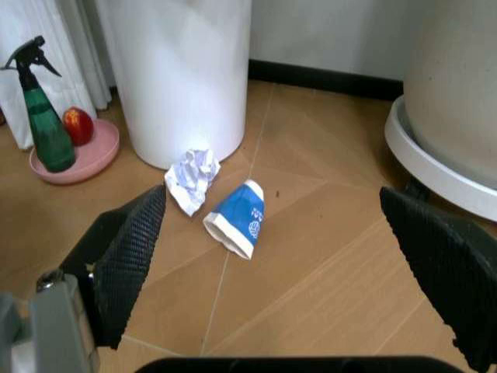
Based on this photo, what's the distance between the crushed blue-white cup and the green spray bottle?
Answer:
19.4 inches
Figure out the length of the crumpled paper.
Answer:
5.3 inches
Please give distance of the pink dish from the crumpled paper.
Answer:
12.4 inches
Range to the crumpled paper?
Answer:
22.7 inches
